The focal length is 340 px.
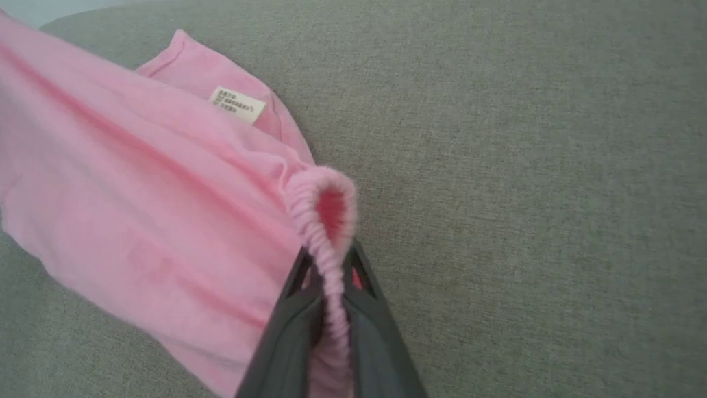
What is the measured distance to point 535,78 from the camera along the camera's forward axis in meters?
0.226

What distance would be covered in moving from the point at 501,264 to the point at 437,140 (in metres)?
0.083

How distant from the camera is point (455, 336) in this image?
166mm

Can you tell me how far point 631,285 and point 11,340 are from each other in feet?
1.303

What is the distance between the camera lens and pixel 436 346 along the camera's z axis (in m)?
0.166

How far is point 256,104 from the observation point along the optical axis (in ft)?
0.811

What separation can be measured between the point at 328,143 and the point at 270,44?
136 millimetres

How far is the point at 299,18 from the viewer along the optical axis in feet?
1.040

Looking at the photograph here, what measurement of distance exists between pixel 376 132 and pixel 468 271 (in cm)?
10.4

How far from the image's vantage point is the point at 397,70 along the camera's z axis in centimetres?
25.1

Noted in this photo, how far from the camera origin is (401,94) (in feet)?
0.781

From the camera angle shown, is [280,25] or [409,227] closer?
[409,227]

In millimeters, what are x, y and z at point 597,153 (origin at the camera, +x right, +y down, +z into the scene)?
(135, -25, 193)

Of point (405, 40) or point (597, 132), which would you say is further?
point (405, 40)

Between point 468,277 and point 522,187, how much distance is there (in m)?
0.060

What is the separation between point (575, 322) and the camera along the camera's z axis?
159 mm

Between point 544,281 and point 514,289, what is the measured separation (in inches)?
0.58

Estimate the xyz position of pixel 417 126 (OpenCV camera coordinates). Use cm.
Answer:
(4.1, -4.7, 22.2)

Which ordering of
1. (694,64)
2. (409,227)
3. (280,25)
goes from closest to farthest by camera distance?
(409,227)
(694,64)
(280,25)

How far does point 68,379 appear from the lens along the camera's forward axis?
0.673 feet

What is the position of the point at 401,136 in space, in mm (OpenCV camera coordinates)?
(31, -40, 220)

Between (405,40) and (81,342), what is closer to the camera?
(81,342)

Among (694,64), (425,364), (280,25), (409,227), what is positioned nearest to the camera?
(425,364)
